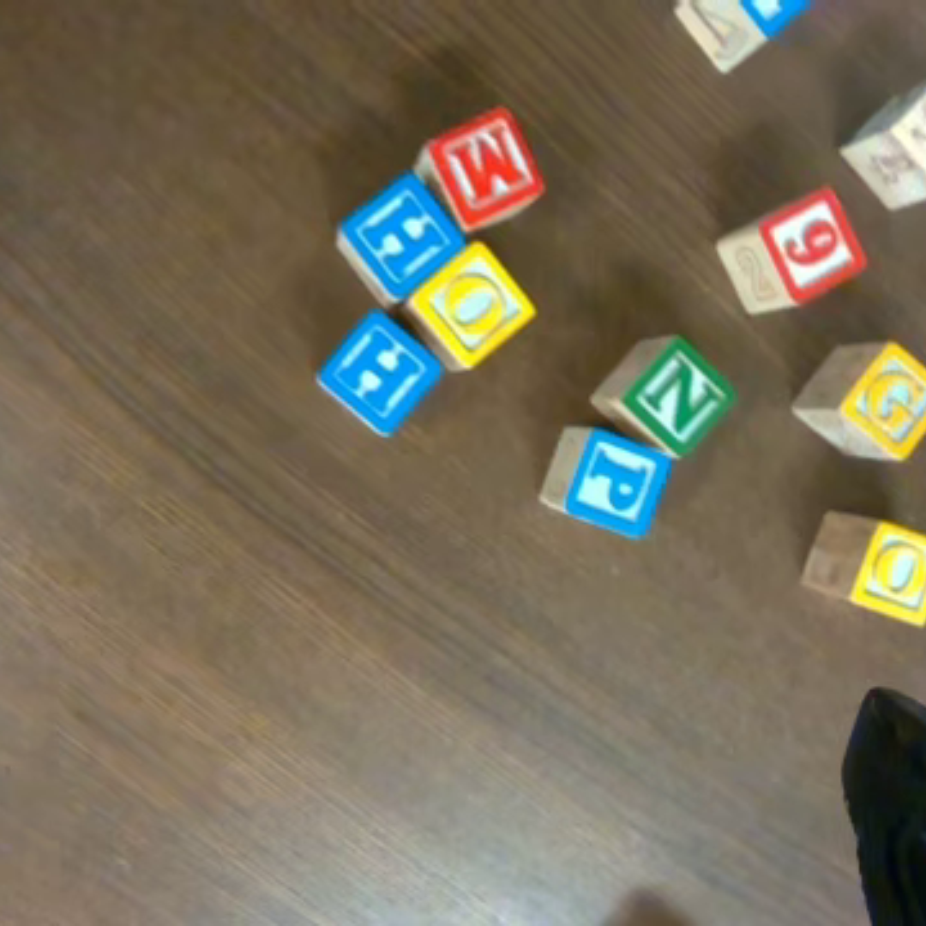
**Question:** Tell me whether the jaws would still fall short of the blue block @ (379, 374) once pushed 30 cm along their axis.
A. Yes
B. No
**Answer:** B

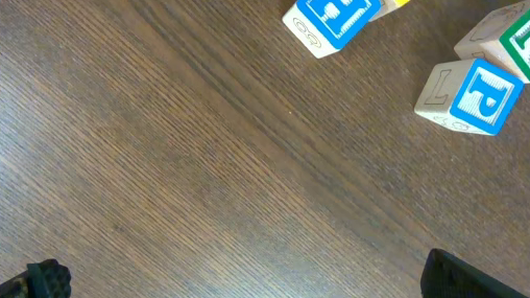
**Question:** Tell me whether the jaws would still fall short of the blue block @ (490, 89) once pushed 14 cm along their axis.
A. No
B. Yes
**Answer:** A

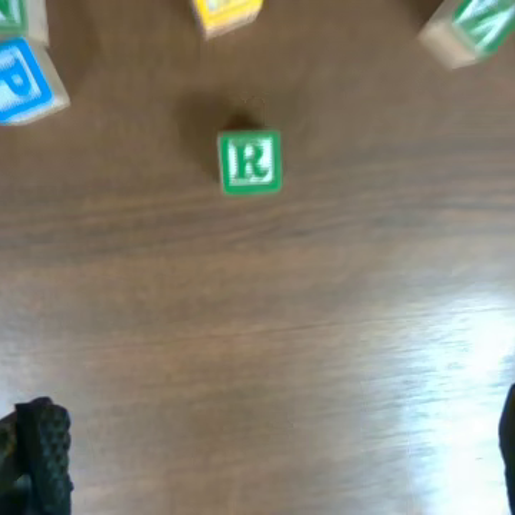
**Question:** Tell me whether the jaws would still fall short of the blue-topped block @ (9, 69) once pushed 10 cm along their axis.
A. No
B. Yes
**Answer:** B

